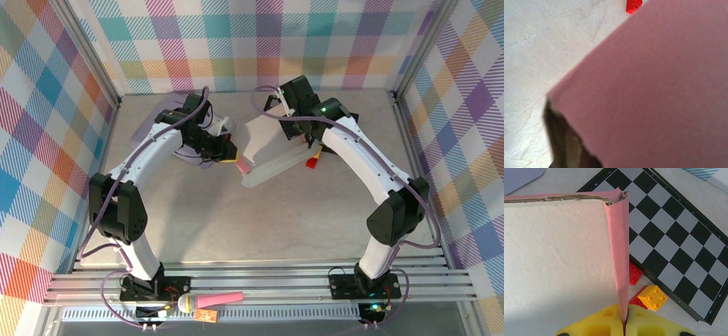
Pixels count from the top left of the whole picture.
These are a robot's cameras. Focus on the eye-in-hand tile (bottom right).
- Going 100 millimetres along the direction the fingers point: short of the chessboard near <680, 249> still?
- yes
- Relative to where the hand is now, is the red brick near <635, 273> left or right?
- right
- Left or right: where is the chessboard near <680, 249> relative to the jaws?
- right
